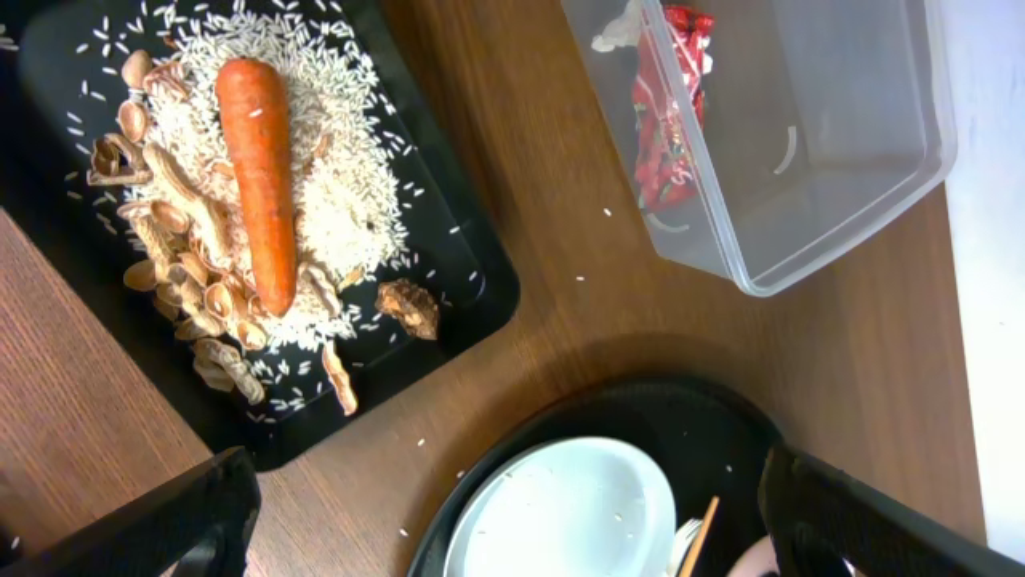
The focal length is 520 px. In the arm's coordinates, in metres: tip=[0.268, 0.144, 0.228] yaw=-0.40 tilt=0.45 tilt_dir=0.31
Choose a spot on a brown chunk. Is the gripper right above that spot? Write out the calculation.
Brown chunk: pixel (407, 305)
Where the gripper would land: (377, 283)
Error right in the image ≈ 0.015 m
Error up in the image ≈ -0.011 m
Image right, in the arm's axes = (cos(yaw), sin(yaw)) = (cos(-0.40), sin(-0.40)) = (0.921, -0.389)
Image up, in the arm's axes = (-sin(yaw), cos(yaw)) = (0.389, 0.921)
Move = error right × image right + error up × image up = 0.015 × (0.921, -0.389) + (-0.011) × (0.389, 0.921) = (0.010, -0.016) m
Goal = tip + move = (0.268, 0.144) + (0.010, -0.016) = (0.278, 0.128) m
Distance to move = √(0.010² + (-0.016)²) = 0.019 m
Lined up (within 0.02 m)? 0.019 < 0.02, so yes
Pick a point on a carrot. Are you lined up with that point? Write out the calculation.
Carrot: pixel (261, 169)
Where the gripper would land: (377, 283)
Error right in the image ≈ -0.058 m
Error up in the image ≈ 0.065 m
Image right, in the arm's axes = (cos(yaw), sin(yaw)) = (cos(-0.40), sin(-0.40)) = (0.921, -0.389)
Image up, in the arm's axes = (-sin(yaw), cos(yaw)) = (0.389, 0.921)
Move = error right × image right + error up × image up = -0.058 × (0.921, -0.389) + 0.065 × (0.389, 0.921) = (-0.028, 0.082) m
Goal = tip + move = (0.268, 0.144) + (-0.028, 0.082) = (0.240, 0.226) m
Distance to move = √((-0.028)² + 0.082²) = 0.087 m
Lined up (within 0.02 m)? 0.087 ≥ 0.02, so no
